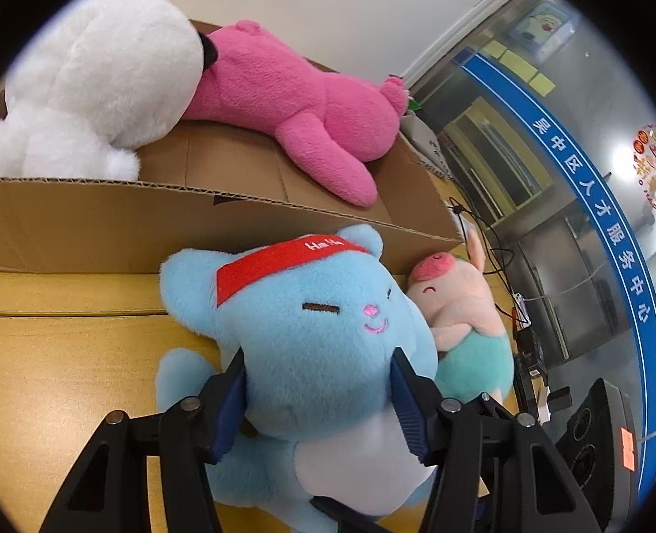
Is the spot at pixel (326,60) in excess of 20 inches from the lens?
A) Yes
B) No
A) Yes
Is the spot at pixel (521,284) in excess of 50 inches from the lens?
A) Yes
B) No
B) No
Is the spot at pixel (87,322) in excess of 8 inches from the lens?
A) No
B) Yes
A) No
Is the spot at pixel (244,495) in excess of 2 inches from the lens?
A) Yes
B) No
A) Yes
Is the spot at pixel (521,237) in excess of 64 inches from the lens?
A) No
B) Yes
A) No
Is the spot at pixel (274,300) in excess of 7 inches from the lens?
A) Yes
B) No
B) No
